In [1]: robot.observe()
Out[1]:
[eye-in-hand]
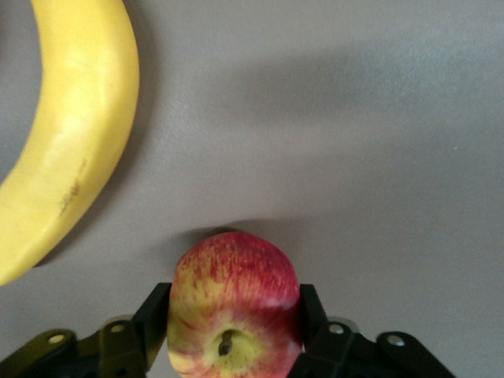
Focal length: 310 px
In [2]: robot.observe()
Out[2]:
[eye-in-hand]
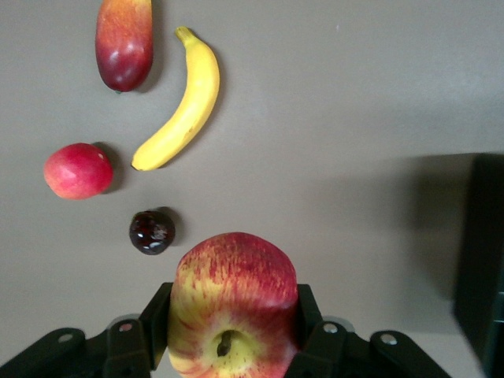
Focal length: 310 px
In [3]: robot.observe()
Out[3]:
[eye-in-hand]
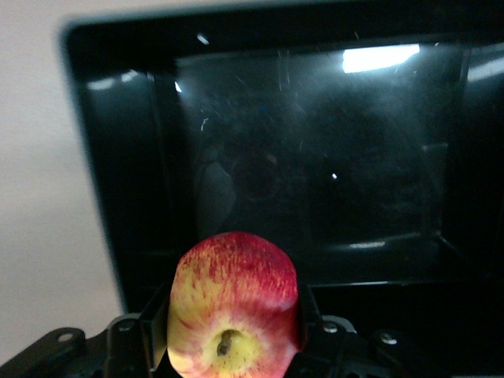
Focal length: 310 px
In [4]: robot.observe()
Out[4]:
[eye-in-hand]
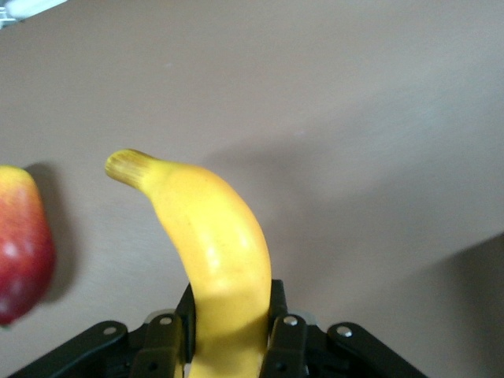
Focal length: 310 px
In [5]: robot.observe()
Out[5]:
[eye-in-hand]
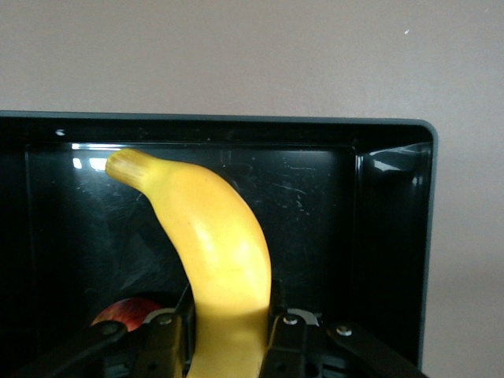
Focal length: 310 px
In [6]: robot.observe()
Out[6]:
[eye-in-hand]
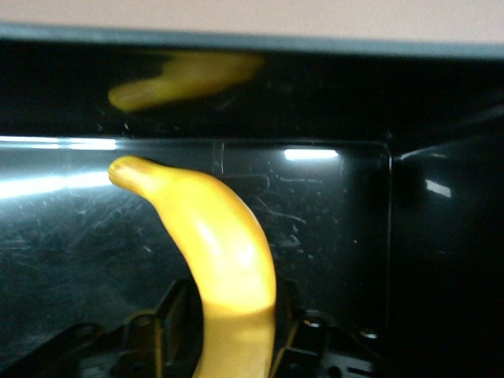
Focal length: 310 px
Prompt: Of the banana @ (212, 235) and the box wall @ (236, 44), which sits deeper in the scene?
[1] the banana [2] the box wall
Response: 1

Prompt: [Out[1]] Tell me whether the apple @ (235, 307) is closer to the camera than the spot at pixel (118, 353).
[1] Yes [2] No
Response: 2

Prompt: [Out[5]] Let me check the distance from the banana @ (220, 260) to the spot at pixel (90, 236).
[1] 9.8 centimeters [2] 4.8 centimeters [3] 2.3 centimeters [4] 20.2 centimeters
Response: 4

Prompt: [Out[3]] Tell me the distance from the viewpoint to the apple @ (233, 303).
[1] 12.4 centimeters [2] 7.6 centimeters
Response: 1

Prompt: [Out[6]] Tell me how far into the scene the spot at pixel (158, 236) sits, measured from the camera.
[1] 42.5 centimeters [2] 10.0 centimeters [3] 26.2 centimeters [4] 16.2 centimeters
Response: 4

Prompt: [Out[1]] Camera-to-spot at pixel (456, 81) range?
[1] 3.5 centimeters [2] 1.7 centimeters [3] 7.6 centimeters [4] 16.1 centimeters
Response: 4

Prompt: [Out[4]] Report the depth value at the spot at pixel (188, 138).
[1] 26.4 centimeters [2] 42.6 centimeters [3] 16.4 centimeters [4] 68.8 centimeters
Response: 1

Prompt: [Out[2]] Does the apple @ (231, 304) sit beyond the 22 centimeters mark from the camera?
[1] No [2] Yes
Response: 1

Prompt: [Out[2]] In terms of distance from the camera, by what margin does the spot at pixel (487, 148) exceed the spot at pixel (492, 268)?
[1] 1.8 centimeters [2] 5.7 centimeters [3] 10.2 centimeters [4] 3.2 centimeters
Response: 2

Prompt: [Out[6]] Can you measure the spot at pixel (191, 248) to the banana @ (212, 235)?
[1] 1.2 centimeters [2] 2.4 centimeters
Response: 1

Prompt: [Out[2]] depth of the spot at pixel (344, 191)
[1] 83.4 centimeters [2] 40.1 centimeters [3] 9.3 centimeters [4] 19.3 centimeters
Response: 2

